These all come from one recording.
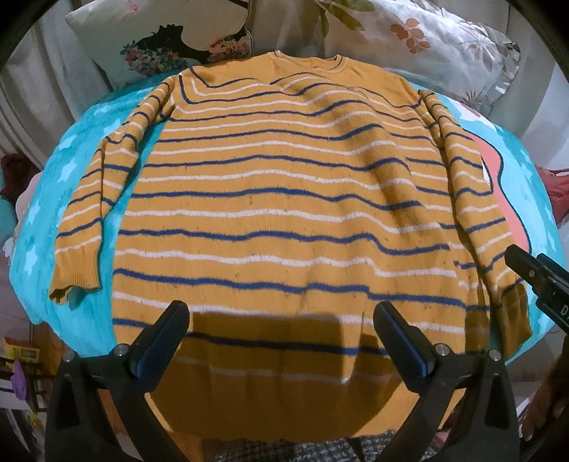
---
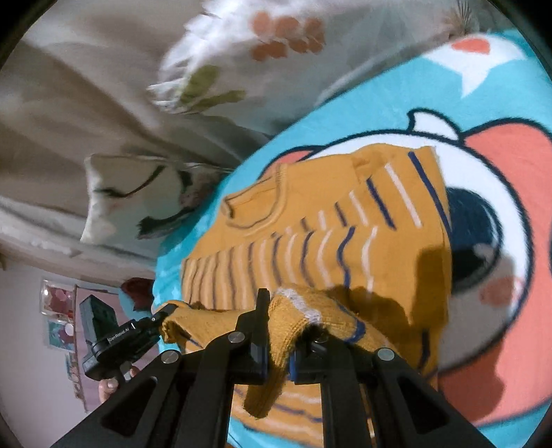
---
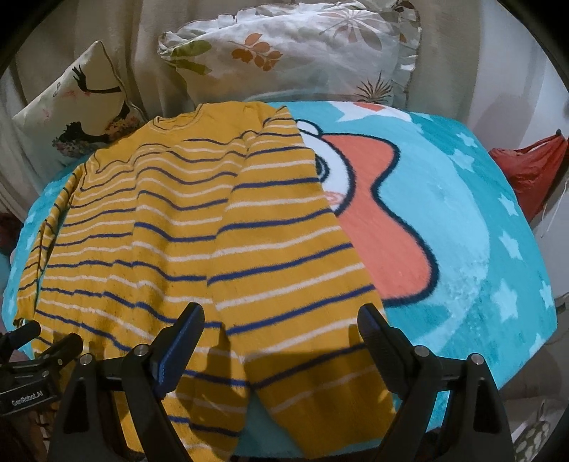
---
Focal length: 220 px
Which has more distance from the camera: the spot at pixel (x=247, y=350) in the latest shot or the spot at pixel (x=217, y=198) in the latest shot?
The spot at pixel (x=217, y=198) in the latest shot

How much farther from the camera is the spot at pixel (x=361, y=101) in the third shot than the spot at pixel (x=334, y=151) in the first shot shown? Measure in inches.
6.9 in

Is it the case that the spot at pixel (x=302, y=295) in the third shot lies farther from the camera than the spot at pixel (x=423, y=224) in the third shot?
No

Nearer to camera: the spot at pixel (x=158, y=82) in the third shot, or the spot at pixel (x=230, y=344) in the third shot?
The spot at pixel (x=230, y=344) in the third shot

